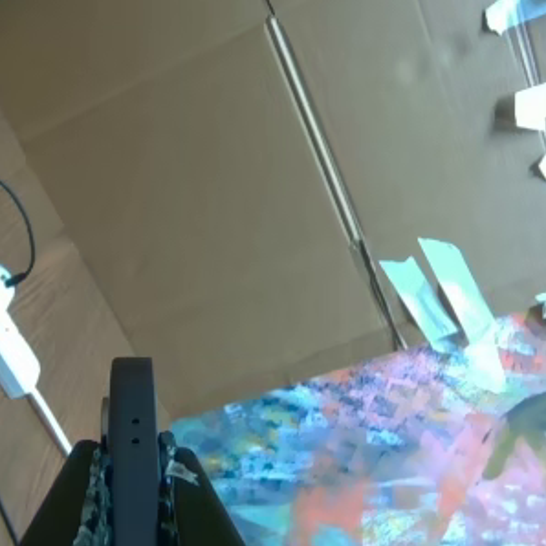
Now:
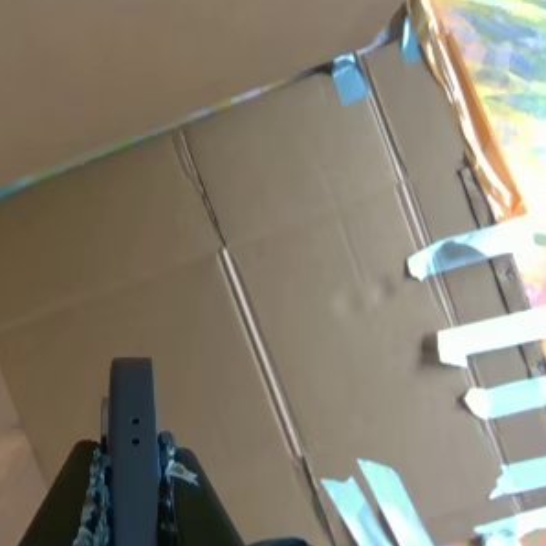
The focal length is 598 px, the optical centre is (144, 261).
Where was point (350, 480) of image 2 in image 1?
[410, 260]
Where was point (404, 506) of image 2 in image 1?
[464, 281]
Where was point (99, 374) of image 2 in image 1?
[143, 172]
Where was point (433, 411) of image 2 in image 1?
[503, 181]
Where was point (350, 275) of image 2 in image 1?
[418, 35]
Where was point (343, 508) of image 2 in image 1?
[401, 287]
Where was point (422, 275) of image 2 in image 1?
[502, 28]
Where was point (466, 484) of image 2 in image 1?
[531, 254]
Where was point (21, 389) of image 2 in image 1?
[62, 195]
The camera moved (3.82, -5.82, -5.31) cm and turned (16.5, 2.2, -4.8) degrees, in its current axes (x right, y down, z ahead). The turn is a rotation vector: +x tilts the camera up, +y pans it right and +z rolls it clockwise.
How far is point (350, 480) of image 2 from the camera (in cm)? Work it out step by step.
Same point in image 1: (410, 260)
Lens distortion: small
With the camera's turn undone = (410, 260) rotated by (-16.5, -2.2, 4.8) degrees = (386, 458)
Shift in x = 386 - 350 = 36 px
Pixels from centre = 386 - 144 = 242 px
Depth = (focal length · move right - pixels from centre · move ahead) / shift = (598 · 3.82 - 242 · (-5.31)) / 36 = (2284.36 - (-1285.02)) / 36 = 3569.38 / 36 = 99.1 cm
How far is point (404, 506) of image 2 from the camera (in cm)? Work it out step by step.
Same point in image 1: (464, 281)
Lens distortion: small
With the camera's turn undone = (464, 281) rotated by (-16.5, -2.2, 4.8) degrees = (443, 485)
Shift in x = 443 - 404 = 39 px
Pixels from centre = 443 - 144 = 299 px
Depth = (focal length · move right - pixels from centre · move ahead) / shift = (598 · 3.82 - 299 · (-5.31)) / 39 = (2284.36 - (-1587.69)) / 39 = 3872.05 / 39 = 99.3 cm
